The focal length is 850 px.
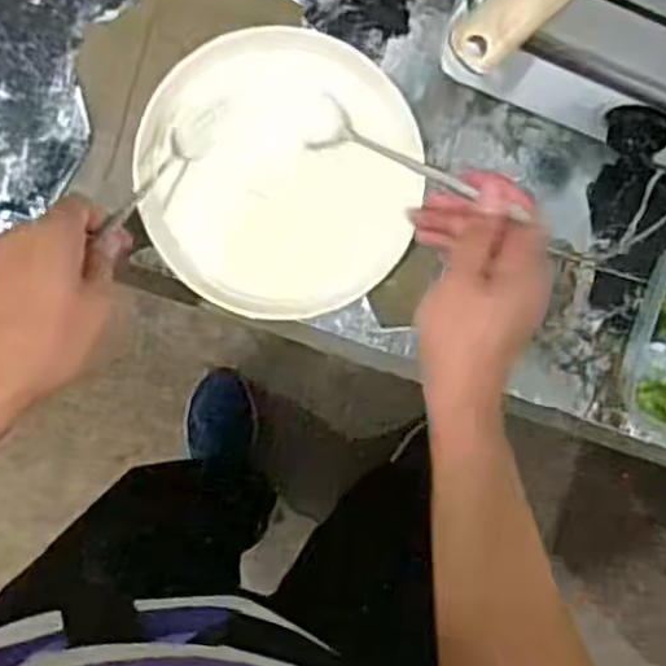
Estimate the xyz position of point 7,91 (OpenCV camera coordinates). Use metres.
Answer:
(-0.223, -0.165, 0.590)

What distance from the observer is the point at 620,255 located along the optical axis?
63.1 centimetres

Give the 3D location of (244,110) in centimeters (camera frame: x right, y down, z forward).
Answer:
(-6.1, -15.3, 58.8)

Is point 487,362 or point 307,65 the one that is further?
point 307,65

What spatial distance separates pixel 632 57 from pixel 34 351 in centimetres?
39.4

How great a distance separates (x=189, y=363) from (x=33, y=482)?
313mm

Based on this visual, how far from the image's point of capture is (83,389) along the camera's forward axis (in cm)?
137.9

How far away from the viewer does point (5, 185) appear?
596 mm

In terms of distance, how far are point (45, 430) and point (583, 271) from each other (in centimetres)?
99.2

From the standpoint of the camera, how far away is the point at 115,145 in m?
0.598

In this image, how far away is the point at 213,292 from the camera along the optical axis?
0.581 meters

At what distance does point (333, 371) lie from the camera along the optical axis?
1.550m

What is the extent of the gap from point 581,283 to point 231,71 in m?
0.296

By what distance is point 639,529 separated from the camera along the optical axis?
1481 mm

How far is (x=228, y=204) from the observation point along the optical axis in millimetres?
600

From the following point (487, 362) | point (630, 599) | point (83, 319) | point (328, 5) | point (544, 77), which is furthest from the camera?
point (630, 599)

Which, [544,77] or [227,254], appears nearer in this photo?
[544,77]

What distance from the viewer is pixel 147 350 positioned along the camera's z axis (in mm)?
1435

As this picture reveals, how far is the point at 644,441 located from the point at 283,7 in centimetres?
41.8

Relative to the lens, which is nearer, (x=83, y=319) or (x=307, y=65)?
(x=83, y=319)

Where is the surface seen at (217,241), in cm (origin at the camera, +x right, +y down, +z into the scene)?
(-8.1, -6.4, 60.1)

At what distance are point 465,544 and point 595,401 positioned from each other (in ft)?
0.782

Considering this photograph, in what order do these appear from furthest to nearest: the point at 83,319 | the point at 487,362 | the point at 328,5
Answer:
1. the point at 328,5
2. the point at 487,362
3. the point at 83,319
